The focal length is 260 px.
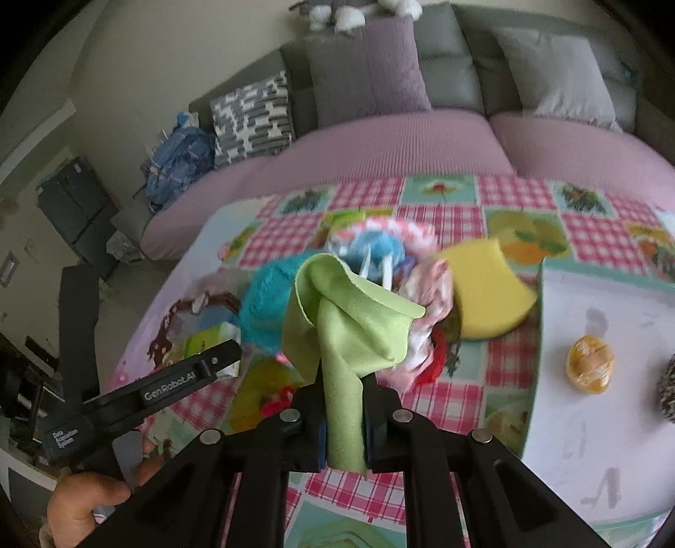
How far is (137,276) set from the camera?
2.139 metres

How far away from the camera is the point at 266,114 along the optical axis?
823 millimetres

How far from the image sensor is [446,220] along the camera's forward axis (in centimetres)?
31.2

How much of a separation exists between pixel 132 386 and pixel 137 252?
2814mm

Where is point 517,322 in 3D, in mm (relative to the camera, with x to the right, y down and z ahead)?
(148, 21, 182)

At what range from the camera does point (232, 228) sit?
503 millimetres

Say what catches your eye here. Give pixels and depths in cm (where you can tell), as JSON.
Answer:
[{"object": "white tray", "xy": [546, 321]}, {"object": "pink checked patchwork cloth", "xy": [523, 198], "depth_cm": 28.8}, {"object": "green cloth", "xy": [342, 333], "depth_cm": 10.2}, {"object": "yellow sponge", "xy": [485, 291], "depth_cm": 19.9}, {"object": "pink-covered sofa", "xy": [422, 143], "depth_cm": 49.2}]

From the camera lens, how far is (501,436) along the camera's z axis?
15.1cm

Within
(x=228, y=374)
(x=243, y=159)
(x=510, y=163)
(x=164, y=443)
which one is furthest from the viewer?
(x=243, y=159)

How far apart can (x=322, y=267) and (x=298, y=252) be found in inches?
10.56

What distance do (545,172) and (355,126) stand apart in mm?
591

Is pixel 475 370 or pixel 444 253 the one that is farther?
pixel 444 253

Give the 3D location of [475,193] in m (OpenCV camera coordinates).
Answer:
(0.198, -0.155, 0.327)

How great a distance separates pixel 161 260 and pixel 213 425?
1164 mm

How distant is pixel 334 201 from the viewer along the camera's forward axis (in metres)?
0.429

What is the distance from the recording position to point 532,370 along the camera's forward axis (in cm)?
17.0

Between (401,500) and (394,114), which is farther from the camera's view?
(394,114)

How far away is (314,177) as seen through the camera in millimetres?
547
